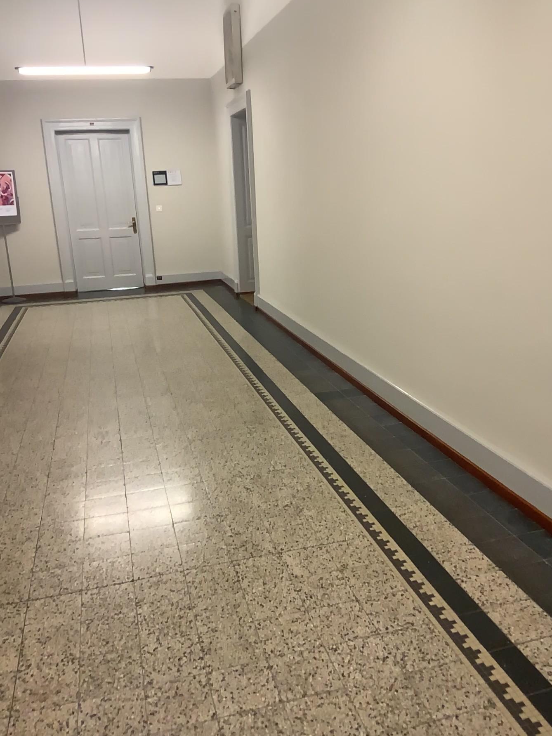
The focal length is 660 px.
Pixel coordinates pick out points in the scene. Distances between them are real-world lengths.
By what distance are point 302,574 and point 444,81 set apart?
2.51 metres

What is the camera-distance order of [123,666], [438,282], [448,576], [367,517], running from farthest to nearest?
1. [438,282]
2. [367,517]
3. [448,576]
4. [123,666]

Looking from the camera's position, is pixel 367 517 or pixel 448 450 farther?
pixel 448 450

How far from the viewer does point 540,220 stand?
273cm

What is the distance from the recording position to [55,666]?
2.19 meters

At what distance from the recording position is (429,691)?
6.60ft

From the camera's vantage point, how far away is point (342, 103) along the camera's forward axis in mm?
4781

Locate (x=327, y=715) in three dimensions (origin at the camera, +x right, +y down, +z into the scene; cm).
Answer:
(15, 102, 194)

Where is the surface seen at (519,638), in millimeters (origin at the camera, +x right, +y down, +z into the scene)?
(813, 905, 2192)

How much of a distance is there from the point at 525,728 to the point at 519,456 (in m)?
1.44

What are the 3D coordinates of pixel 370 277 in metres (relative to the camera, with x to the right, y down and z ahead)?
(0.66, -0.64, 4.58)

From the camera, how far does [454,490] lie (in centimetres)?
324

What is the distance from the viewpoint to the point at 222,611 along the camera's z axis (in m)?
2.43

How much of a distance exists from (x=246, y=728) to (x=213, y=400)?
3.01 metres

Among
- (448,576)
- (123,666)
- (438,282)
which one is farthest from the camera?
(438,282)

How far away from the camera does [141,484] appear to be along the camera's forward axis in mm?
3490

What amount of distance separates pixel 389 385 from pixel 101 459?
6.31 ft

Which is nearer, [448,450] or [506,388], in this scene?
[506,388]

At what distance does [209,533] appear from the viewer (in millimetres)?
2979

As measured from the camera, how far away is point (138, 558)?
2798 mm

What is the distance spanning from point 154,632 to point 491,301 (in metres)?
2.11

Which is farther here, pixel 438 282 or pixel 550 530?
pixel 438 282

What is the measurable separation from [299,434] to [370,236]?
58.1 inches
